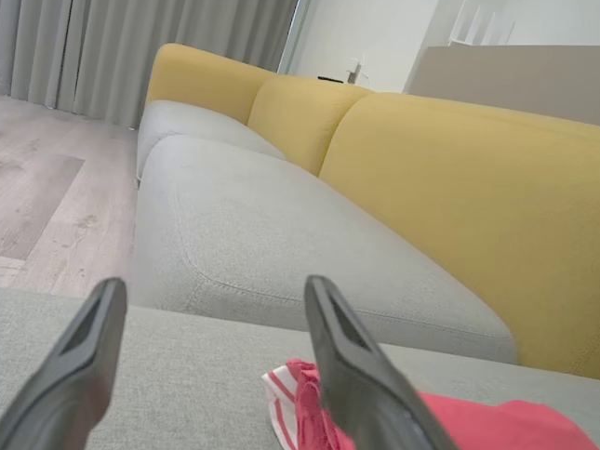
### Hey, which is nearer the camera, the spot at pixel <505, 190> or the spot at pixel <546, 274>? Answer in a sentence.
The spot at pixel <546, 274> is nearer.

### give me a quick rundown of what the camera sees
A two-tone sofa with light grey seats and a yellow back runs away from the camera, with a crumpled red cloth lying on the grey surface up front. Two grey gripper fingers stick in from the bottom edge. Behind it there's a pale wood-look floor, grey curtains and a white wall.

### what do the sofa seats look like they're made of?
They look like padded cushions covered in a woven grey fabric.

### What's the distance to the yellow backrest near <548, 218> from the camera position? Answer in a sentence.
The camera is 83.6 centimetres from the yellow backrest near <548, 218>.

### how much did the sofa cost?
Can't tell the price from a photo.

